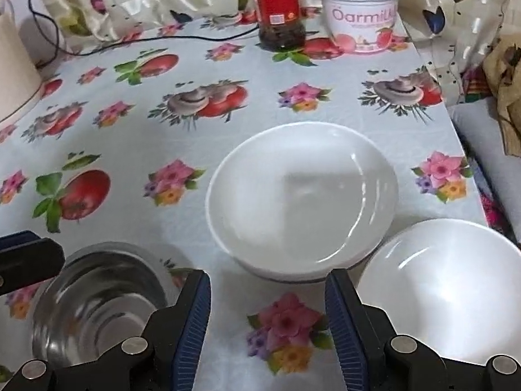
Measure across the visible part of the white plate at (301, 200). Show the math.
True size: about 10.9 cm
Edge pixels: (215, 238), (388, 163)
Size in pixels = sqrt((388 - 215)^2 + (238 - 163)^2) = 189 px
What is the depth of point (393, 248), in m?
0.176
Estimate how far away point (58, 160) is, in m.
0.377
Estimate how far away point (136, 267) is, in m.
0.225
